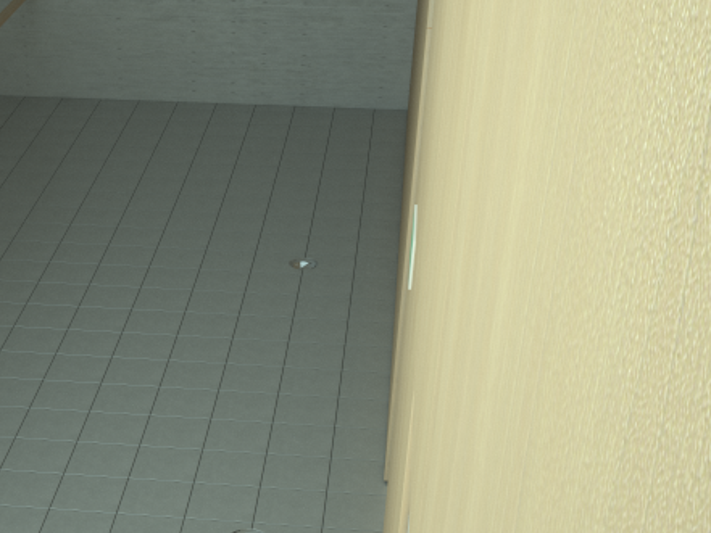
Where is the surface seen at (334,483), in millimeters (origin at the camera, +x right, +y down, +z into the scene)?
(-85, 1014, 6685)

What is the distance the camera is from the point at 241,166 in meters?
10.8

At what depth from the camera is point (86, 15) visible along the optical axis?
11976 millimetres

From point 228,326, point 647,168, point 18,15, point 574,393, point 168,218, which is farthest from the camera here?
point 18,15

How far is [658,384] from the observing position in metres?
0.46

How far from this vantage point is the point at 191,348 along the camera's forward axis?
798cm

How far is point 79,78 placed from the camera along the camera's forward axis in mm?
12164

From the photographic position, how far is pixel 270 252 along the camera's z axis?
933 cm

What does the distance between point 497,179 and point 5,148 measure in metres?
10.2

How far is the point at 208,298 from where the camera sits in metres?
8.62

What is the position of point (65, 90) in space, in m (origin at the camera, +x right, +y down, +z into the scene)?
(-2.43, -1.42, 12.20)

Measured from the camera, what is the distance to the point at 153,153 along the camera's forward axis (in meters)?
11.0

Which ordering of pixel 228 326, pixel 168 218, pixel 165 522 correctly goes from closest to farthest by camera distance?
pixel 165 522 < pixel 228 326 < pixel 168 218

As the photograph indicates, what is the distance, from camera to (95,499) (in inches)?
253

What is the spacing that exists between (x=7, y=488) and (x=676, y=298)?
250 inches

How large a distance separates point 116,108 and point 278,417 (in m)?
5.37

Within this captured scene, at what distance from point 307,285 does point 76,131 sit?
3.41 m

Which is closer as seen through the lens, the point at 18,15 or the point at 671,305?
the point at 671,305

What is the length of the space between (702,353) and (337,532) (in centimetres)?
600

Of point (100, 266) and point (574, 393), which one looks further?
point (100, 266)

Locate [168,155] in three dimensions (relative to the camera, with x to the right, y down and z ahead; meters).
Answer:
(-1.42, -0.81, 10.98)

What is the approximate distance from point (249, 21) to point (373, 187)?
7.27 ft

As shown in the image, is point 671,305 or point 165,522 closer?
point 671,305
